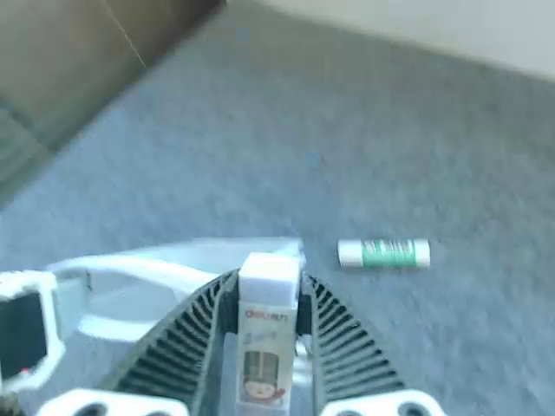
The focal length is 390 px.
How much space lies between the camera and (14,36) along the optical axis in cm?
53.0

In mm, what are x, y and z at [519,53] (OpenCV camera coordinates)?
(256, -172, 435)

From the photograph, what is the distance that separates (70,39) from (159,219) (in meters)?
0.33

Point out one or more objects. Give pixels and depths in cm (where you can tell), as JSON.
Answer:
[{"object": "white block", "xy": [264, 347], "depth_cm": 12.0}, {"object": "white glue stick", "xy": [383, 253], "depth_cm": 35.8}, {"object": "mesh pouch", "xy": [155, 269]}]

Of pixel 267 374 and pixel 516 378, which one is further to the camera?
pixel 516 378

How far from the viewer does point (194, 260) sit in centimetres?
41.7

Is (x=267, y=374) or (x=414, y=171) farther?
(x=414, y=171)

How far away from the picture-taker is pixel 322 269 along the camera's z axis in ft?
1.25

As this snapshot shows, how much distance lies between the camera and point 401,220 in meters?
0.39

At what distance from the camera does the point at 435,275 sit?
350 mm

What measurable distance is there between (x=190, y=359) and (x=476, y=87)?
46.2cm

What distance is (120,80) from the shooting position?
0.66 metres

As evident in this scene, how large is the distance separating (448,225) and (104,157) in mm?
463

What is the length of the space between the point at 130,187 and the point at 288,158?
0.701 feet

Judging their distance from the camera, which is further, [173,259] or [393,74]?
[393,74]

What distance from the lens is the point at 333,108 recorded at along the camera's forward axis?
0.49m

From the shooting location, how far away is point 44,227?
1.689 feet

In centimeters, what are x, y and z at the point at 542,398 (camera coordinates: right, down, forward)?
(18.3, 13.7, 28.0)
